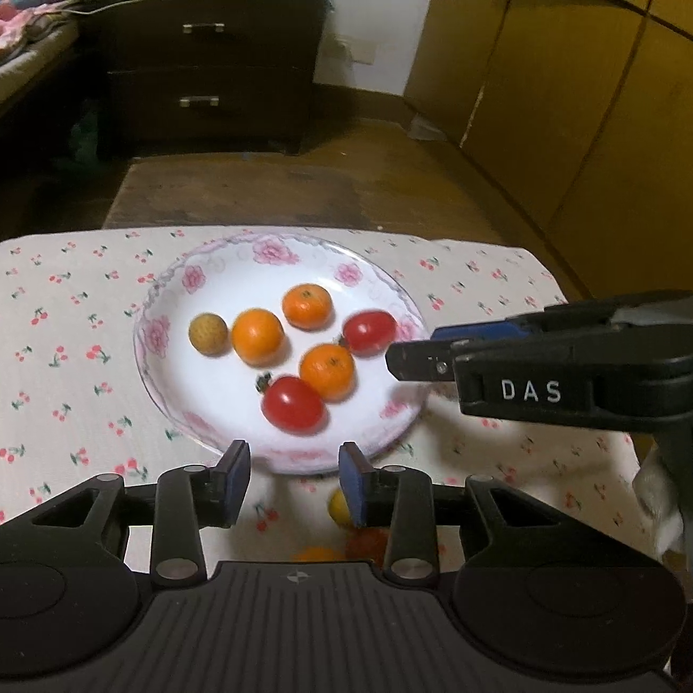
At what distance from the camera does the small brown fruit appear? Measure in meters. 0.243 m.
What's the grasp width for the small brown fruit? Measure in meters. 0.026 m.
Say how far the flowered plate at (x=148, y=341) is from the small brown fruit at (x=208, y=333). Measure in meters. 0.038 m.
Give the depth of the flowered plate relative to the camera. Measure in meters. 0.230 m.
